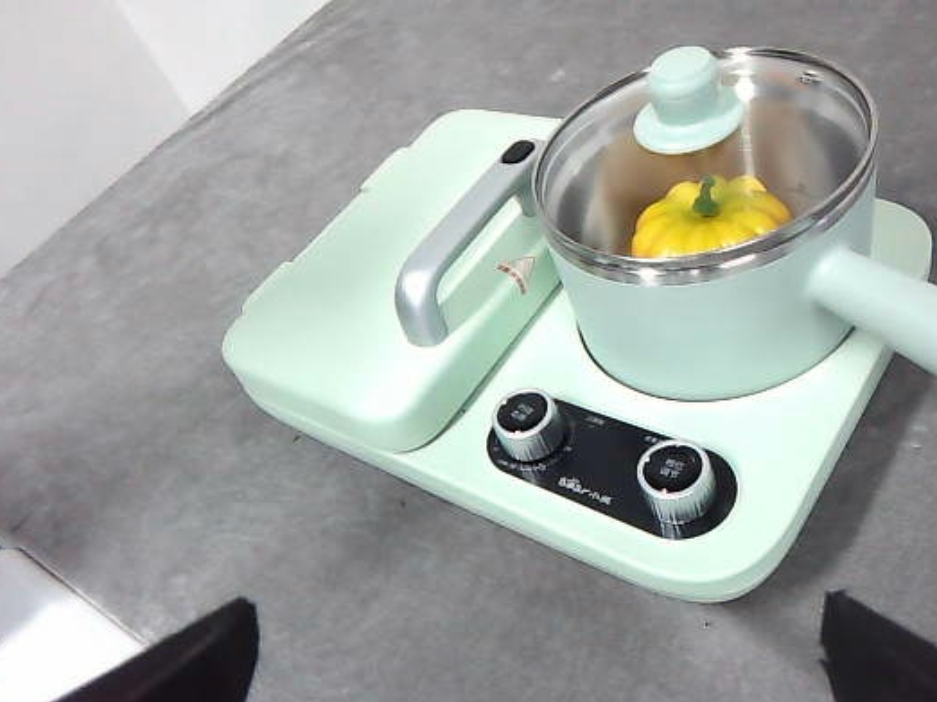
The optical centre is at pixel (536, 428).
- What is the 3D position of the yellow pumpkin relative to the camera, given as x, y, z in centimetres with axes x right, y down, z forward?
= (8.7, -10.6, 40.2)
- Could you estimate the x, y, z coordinates of the chrome handle relative to the camera? I'd like them in centimetres, and the axes are x right, y down, z forward.
= (-1.7, -13.6, 44.4)
- Give me the signed offset of the lid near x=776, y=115 from the camera along each of the axes x right, y down, z forward, in centimetres.
= (11.2, -14.6, 38.1)
